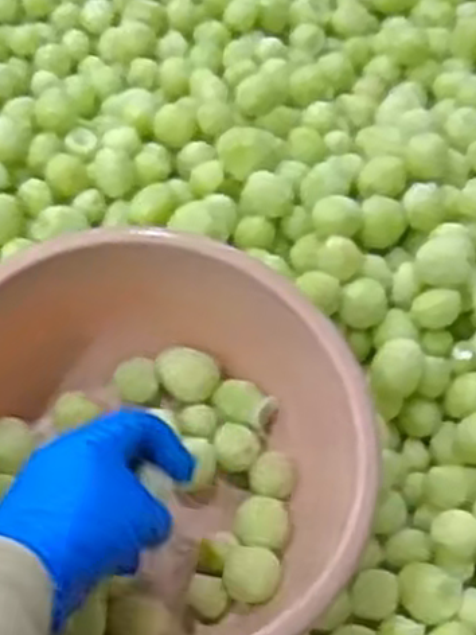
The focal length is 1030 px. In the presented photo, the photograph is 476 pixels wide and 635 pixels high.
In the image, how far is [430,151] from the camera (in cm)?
68.0

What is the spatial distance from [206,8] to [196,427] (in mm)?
377

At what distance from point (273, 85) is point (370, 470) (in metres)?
0.33

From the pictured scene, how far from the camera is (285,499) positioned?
581mm

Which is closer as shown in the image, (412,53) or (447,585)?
(447,585)

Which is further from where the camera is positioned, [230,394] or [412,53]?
[412,53]

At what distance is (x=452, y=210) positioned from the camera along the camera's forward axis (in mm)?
676

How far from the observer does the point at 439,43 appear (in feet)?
2.67

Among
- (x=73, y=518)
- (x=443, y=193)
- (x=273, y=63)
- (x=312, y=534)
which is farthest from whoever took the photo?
(x=273, y=63)

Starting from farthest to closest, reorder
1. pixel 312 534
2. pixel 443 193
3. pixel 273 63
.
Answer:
1. pixel 273 63
2. pixel 443 193
3. pixel 312 534

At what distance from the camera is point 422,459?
0.65m

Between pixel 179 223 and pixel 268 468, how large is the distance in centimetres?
17.2

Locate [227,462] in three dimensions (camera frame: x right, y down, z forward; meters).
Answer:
(-0.006, 0.083, 0.582)

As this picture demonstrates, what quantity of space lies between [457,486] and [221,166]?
0.26m

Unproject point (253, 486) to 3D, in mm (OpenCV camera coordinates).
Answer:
(9, 96, 580)

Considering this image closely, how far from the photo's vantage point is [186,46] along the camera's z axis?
0.81 m

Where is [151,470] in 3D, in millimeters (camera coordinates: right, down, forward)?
(-43, 76, 504)

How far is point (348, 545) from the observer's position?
498 millimetres

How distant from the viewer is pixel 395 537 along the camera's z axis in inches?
24.05

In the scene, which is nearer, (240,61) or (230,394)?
(230,394)

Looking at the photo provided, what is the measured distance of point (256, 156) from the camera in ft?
2.29

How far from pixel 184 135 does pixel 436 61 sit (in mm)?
205

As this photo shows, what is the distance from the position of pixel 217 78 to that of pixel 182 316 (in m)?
0.23
